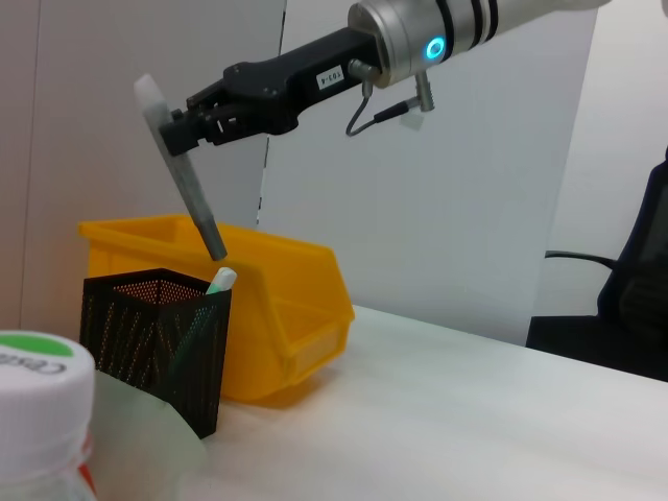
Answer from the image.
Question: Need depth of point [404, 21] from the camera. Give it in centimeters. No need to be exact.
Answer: Close to 41 centimeters.

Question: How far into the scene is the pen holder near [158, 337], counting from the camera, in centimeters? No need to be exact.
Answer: Around 40 centimeters.

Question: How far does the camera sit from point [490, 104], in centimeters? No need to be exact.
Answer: 82 centimeters from the camera.

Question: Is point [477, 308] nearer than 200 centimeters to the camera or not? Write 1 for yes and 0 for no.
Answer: 1

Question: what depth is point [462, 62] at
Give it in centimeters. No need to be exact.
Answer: It's about 82 centimeters away.

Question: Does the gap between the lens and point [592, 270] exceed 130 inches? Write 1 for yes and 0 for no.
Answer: 0

